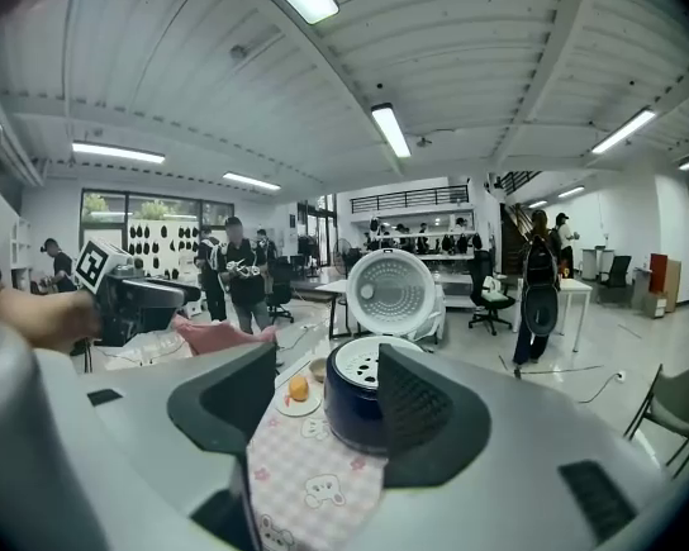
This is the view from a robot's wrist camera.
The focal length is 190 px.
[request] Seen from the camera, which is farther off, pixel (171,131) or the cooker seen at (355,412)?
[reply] Pixel (171,131).
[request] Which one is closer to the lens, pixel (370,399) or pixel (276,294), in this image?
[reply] Pixel (370,399).
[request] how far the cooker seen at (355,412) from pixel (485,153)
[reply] 431 centimetres.
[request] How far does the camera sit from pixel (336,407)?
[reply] 40 centimetres.
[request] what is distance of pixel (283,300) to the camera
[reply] 312 centimetres.
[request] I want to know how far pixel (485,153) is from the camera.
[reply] 271 centimetres.
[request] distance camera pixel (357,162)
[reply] 331 centimetres.
